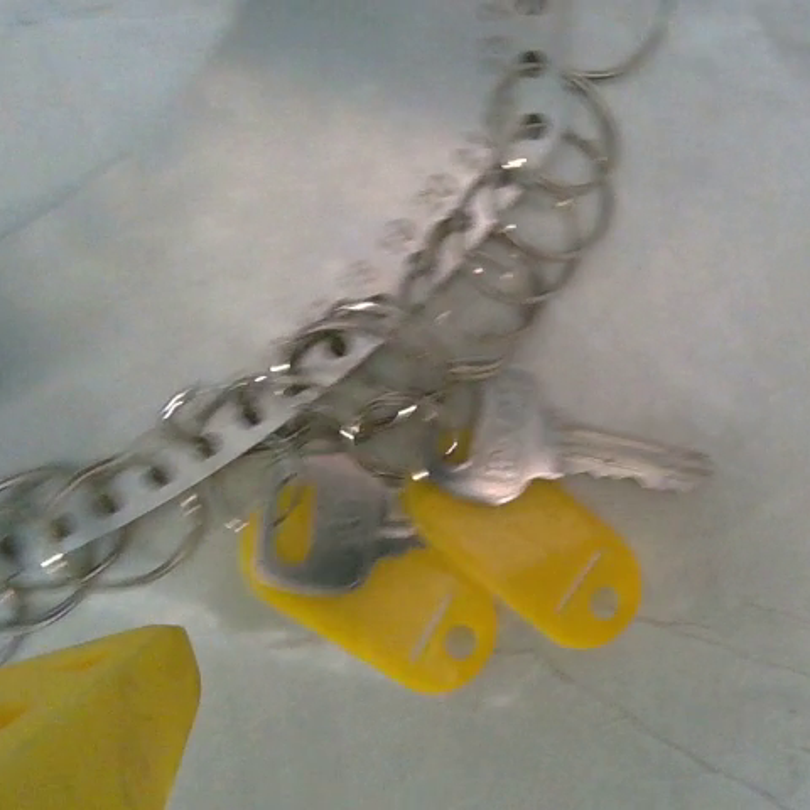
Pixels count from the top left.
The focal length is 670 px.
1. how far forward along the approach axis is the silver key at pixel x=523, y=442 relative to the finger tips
The silver key at pixel x=523, y=442: 3.6 centimeters.
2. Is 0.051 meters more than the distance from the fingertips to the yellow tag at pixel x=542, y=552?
yes
